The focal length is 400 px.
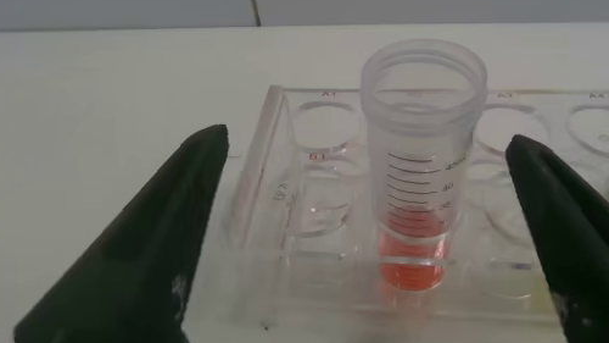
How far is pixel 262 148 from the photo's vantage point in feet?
0.824

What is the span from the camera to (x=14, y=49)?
36.9 centimetres

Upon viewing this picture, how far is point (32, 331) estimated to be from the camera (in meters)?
0.067

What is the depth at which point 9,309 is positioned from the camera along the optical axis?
20.4 cm

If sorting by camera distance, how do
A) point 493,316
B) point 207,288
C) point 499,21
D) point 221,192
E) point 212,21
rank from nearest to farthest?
point 493,316 < point 207,288 < point 221,192 < point 499,21 < point 212,21

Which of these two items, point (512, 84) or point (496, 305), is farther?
point (512, 84)

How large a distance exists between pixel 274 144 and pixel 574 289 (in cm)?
19.1

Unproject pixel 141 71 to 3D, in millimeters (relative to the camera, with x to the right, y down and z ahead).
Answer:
(-129, -80, 322)

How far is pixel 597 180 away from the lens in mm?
206

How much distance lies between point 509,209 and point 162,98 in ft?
0.798

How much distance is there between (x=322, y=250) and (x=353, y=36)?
19.8 cm

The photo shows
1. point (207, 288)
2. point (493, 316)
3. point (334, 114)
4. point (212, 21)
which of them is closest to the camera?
point (493, 316)

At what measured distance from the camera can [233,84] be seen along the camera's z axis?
29.7 centimetres

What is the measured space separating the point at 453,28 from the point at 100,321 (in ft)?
1.064

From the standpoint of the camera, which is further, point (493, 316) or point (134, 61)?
point (134, 61)

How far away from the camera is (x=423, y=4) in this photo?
1.011 ft

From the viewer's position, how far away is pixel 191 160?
104mm

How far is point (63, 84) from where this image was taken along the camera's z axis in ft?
1.057

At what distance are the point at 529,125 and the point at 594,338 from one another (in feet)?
0.633

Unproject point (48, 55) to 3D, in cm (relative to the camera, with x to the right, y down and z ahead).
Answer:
(-22.1, -10.0, 35.4)

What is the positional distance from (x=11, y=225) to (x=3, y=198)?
0.026 metres

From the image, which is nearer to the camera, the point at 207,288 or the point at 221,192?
the point at 207,288

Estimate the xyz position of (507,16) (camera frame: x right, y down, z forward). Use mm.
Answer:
(165, -126, 305)
